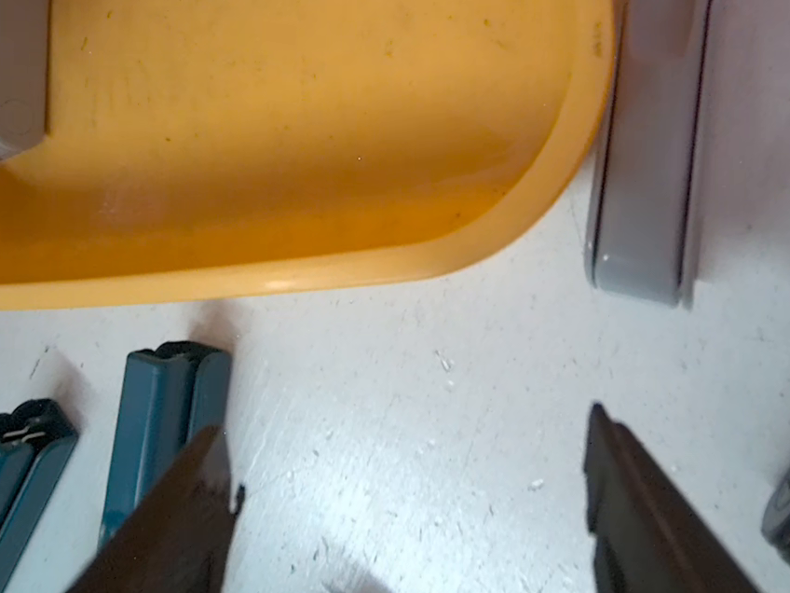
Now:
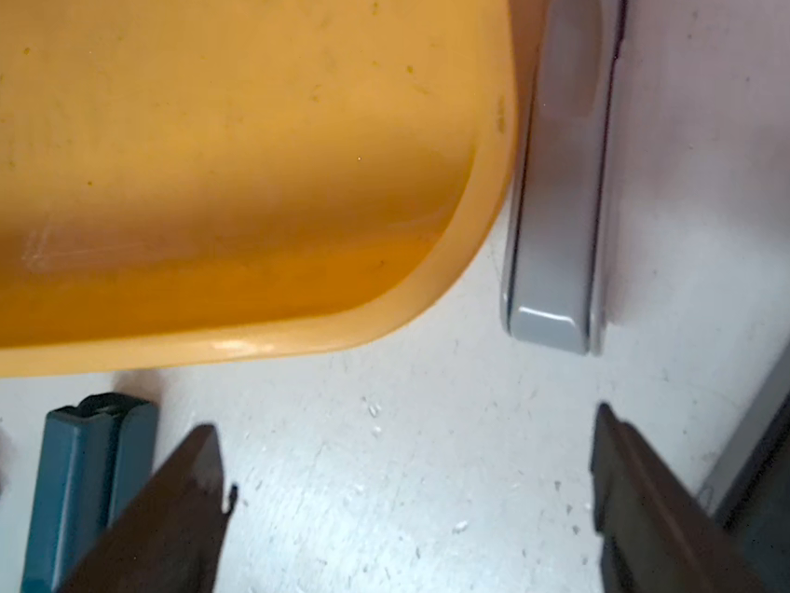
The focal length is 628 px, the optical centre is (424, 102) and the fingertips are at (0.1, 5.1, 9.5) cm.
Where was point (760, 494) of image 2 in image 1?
out of view
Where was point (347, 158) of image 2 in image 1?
[420, 112]
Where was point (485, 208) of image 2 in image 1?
[573, 147]
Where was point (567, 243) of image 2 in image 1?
[657, 194]
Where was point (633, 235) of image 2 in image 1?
[725, 190]
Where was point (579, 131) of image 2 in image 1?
[672, 73]
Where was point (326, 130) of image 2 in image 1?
[400, 84]
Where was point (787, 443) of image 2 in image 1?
out of view
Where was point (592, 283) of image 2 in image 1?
[683, 235]
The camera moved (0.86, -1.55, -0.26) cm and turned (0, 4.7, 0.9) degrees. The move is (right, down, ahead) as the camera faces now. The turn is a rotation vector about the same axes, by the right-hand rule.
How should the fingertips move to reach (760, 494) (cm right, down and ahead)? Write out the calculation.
In image 1: out of view, so can't triangulate
Depth ≈ 14.0 cm
Right of the camera ≈ 7.5 cm
Down from the camera ≈ 8.2 cm
Offset = (right, down, depth) - fingertips = (7.5, 8.2, 14.0) - (0.1, 5.1, 9.5) = (7.4, 3.1, 4.5) cm
Between the fingers? no
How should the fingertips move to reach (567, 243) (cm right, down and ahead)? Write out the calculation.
In image 1: (657, 194)
Lens distortion: small
Without the rotation = (657, 194) rotated by (0, -4.7, -0.9) degrees = (601, 188)
Disparity in y = 188 - 243 = -55 px
Pixels from centre = 188 - 102 = 86 px
Depth = (focal length · move down - pixels from centre · move ahead) / disparity = (628 · (-1.55) - 86 · (-0.26)) / (-55) = (-973.4 - (-22.36)) / (-55) = -951.04 / (-55) = 17.3 cm
Right of the camera ≈ 4.0 cm
Down from the camera ≈ 3.6 cm
Offset = (right, down, depth) - fingertips = (4.0, 3.6, 17.3) - (0.1, 5.1, 9.5) = (3.9, -1.5, 7.8) cm
Between the fingers? no
